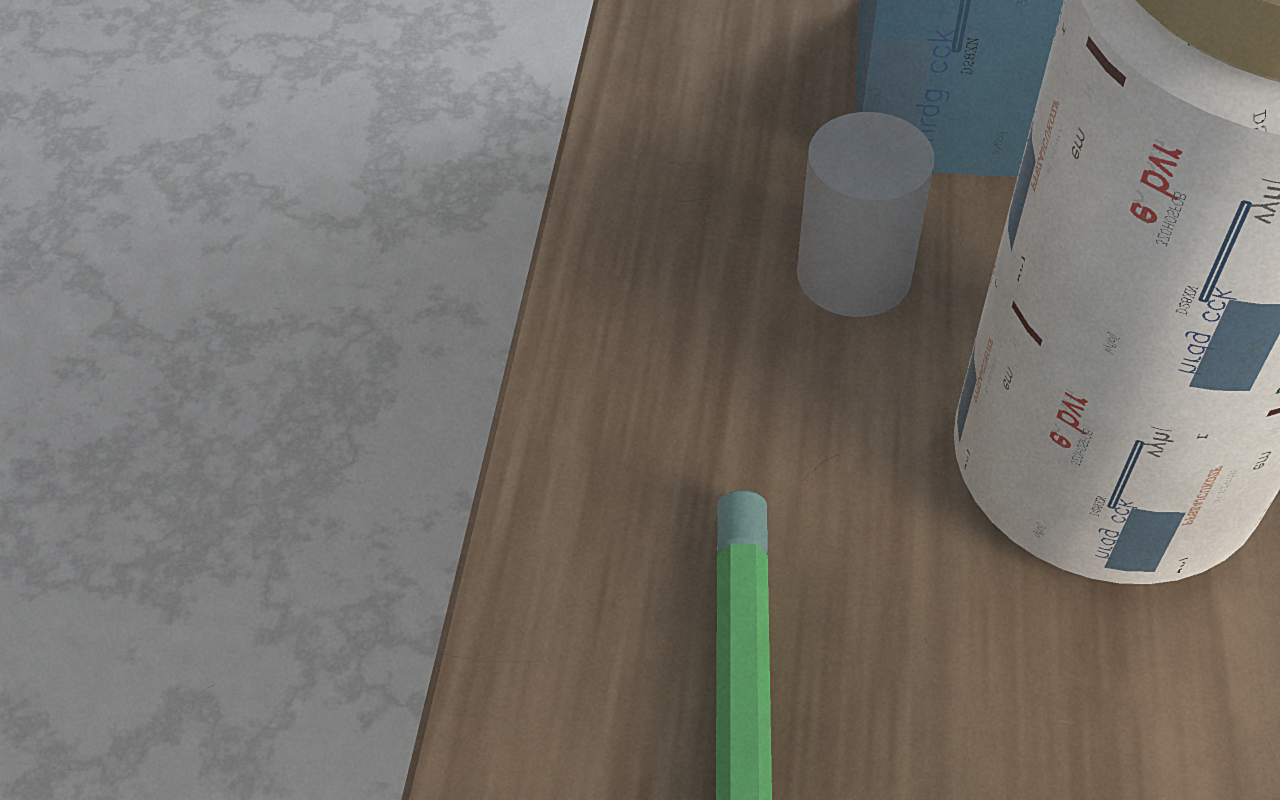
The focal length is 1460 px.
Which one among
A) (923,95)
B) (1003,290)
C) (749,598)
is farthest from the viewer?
(923,95)

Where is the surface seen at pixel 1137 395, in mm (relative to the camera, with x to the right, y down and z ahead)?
(87, -1, 254)

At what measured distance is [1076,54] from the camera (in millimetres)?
225

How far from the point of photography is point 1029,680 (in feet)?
0.967

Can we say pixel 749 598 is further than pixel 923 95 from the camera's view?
No

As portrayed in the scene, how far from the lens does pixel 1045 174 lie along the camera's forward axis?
24.5 centimetres

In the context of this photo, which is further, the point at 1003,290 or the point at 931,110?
the point at 931,110

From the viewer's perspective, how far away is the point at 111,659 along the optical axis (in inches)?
51.32

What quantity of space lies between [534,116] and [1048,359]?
4.904 feet

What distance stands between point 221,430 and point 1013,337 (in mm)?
1274

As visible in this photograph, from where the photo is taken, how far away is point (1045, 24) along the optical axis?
0.338m

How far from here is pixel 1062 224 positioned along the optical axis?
24.3cm

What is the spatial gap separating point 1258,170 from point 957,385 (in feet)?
0.442

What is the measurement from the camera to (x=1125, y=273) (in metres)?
0.236

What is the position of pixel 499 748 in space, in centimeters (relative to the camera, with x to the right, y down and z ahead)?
(-2.8, 6.9, 28.9)

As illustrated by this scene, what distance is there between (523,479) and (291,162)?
142.7 centimetres

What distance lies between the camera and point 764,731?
28.1cm

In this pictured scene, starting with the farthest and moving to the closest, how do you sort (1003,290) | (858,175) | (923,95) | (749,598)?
(923,95) > (858,175) > (749,598) > (1003,290)

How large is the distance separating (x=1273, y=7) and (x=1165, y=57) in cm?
1.9

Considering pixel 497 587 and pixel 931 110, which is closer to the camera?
pixel 497 587

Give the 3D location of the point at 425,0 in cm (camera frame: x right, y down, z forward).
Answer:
(-27.0, -50.4, 184.0)

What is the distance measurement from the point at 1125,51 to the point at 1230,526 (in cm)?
11.6

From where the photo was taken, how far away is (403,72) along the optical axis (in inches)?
69.31
